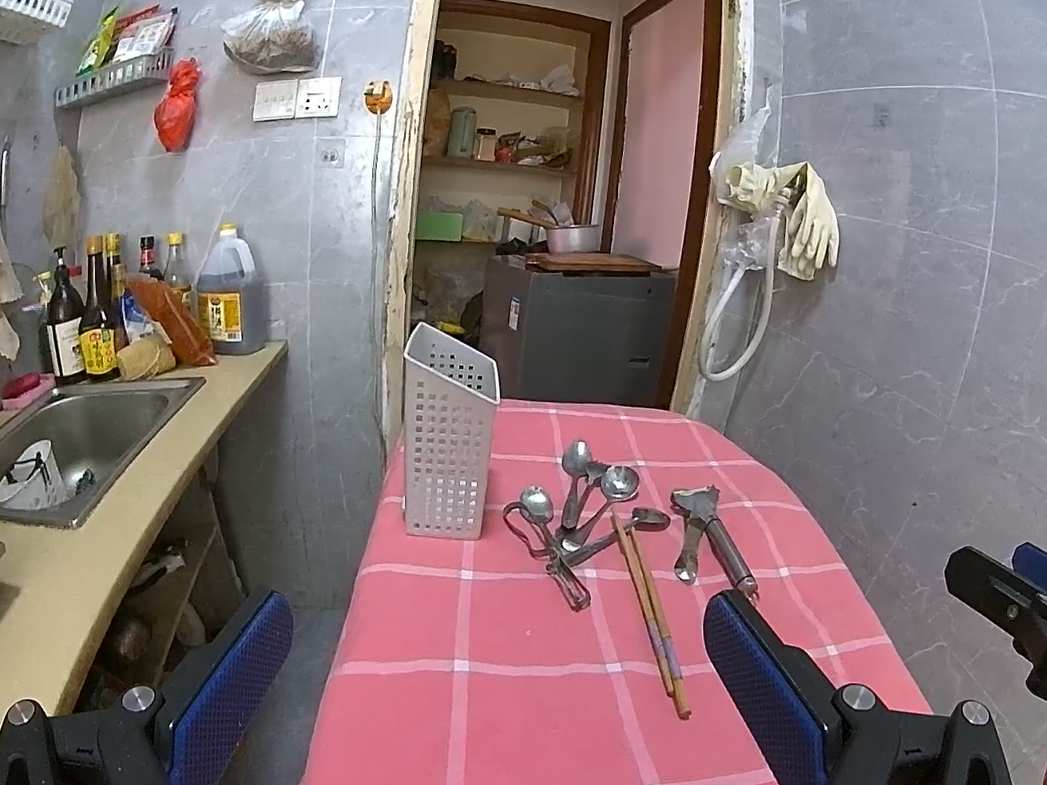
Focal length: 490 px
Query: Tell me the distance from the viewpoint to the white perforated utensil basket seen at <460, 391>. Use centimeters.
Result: about 37.6 centimeters
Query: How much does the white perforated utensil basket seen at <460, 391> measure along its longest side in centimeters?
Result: about 19.2 centimeters
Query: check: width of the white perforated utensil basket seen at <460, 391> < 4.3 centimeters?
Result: no
